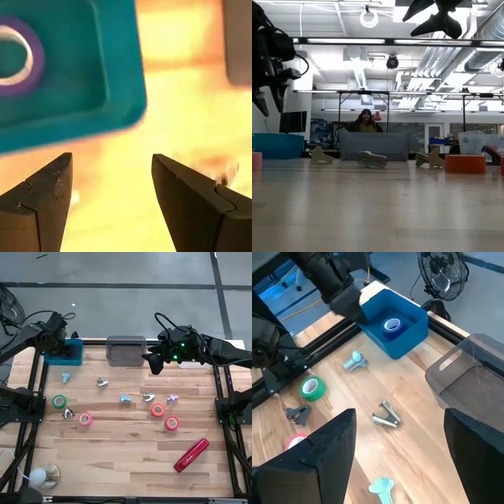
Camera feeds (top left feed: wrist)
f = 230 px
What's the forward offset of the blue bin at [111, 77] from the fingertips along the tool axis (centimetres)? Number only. 12.1
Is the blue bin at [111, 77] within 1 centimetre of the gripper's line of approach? Nope.
